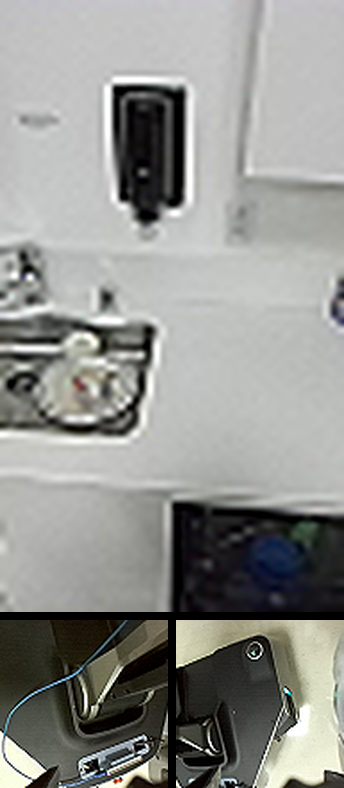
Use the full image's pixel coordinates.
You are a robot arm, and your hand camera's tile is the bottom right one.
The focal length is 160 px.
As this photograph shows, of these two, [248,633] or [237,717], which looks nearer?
[237,717]

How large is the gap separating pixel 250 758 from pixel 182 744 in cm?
22.9

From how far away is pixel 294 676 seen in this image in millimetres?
755

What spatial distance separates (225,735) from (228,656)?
273 mm

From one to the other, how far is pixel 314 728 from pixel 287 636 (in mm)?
434

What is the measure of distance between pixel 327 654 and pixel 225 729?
1.729ft

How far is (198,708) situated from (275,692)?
1.105ft

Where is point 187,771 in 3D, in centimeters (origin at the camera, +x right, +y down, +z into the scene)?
(-28.7, 26.6, 61.8)

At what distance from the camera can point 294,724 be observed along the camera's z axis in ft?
1.867

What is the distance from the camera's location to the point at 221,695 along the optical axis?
1.851 feet

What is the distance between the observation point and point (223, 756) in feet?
1.817

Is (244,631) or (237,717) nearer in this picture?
(237,717)

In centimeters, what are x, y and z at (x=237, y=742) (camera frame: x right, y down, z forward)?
(-7.6, 13.0, 53.9)

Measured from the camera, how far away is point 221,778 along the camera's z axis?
1.778 feet

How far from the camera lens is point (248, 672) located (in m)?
0.531

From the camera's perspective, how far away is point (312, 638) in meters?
0.721

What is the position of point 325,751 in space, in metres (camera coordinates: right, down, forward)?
(0.293, 0.215, 0.758)

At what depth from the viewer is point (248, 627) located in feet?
2.637

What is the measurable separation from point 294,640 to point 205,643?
491 mm

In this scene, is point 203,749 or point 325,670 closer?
point 203,749

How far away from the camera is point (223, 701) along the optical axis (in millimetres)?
562
